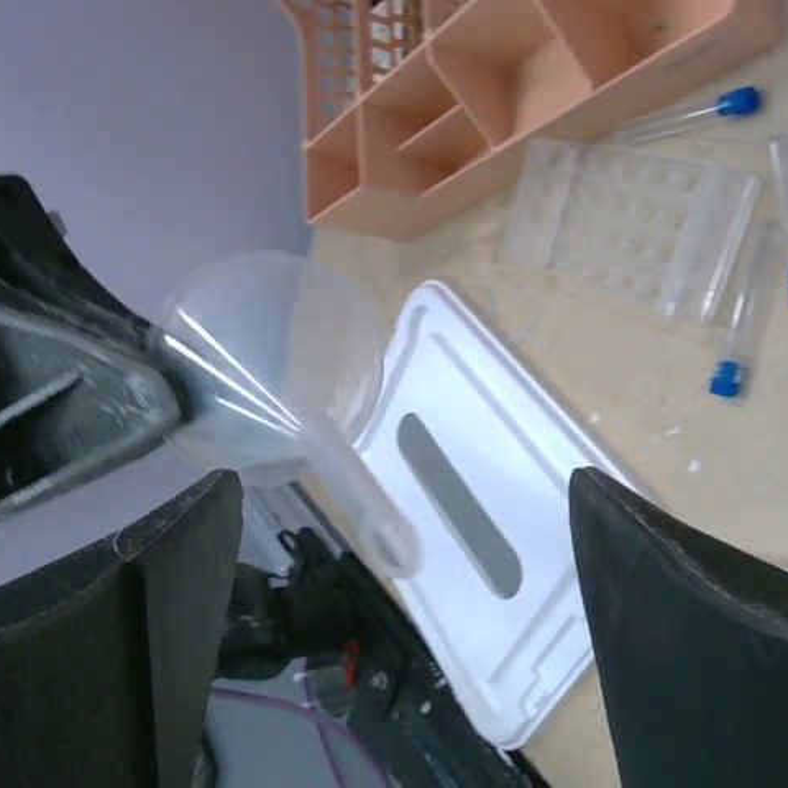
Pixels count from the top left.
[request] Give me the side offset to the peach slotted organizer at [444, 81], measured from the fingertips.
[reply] Right 0.021 metres.
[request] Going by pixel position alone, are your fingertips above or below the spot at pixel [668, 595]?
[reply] Above.
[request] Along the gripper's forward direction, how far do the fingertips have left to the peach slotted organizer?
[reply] 0.343 metres.
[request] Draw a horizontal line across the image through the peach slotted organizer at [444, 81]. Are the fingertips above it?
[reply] No.
